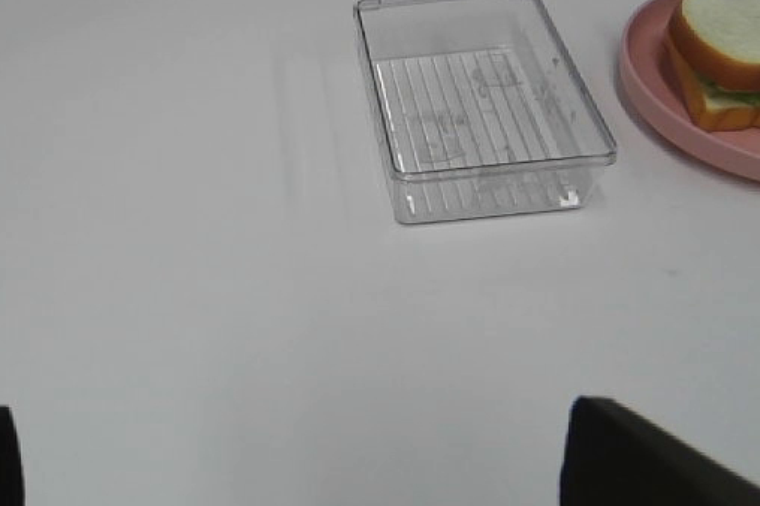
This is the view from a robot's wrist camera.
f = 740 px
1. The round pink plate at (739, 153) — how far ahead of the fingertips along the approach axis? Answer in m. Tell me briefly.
The approach depth from the fingertips to the round pink plate at (739, 153) is about 0.345m.
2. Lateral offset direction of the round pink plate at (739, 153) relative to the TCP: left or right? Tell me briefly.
In this image, the round pink plate at (739, 153) sits on the gripper's right.
